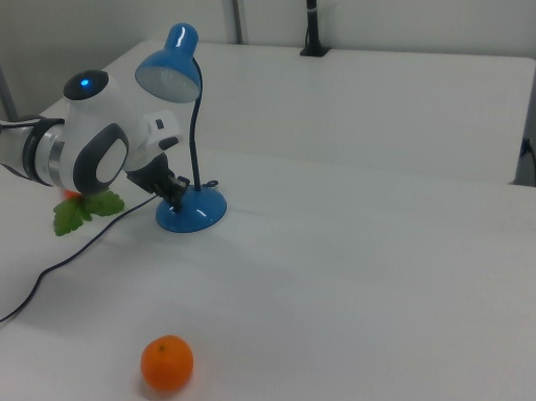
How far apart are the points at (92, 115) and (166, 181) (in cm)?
23.0
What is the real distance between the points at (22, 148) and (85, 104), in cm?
12.4
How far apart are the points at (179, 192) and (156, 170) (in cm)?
7.1
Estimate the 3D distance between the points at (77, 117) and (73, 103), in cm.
2.0
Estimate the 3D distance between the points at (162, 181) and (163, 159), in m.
0.047
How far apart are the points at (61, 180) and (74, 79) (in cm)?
15.0
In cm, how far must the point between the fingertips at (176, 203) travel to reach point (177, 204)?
1.9
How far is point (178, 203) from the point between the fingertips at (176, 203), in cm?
2.6
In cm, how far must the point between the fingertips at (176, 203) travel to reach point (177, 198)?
6.2
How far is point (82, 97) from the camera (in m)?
0.907
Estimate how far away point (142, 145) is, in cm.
101.2
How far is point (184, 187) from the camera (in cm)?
111.4
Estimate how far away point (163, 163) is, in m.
1.085
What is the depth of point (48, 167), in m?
0.923
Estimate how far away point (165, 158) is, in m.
1.094
